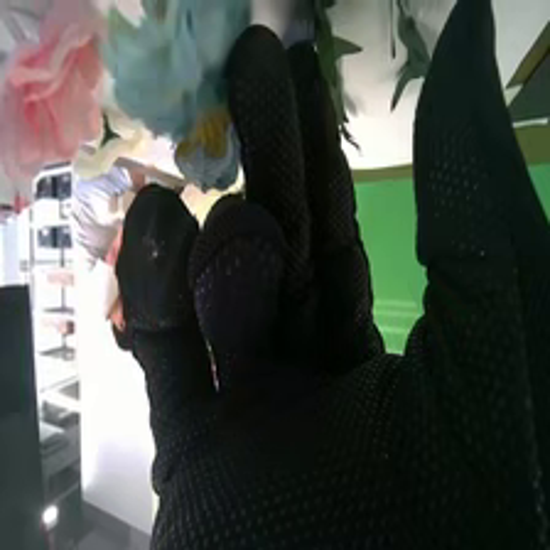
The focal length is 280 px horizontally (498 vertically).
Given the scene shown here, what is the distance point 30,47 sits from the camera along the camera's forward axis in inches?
3.82

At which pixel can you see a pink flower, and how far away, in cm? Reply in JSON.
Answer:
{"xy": [47, 92], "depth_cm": 10.1}

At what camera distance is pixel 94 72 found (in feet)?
0.37

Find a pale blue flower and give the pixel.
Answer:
(173, 62)

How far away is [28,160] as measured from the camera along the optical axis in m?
0.10

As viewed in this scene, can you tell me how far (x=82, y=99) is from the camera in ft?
0.36

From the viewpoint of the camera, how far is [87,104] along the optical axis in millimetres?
112

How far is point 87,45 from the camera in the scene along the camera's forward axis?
108 mm

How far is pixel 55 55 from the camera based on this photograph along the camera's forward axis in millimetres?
98
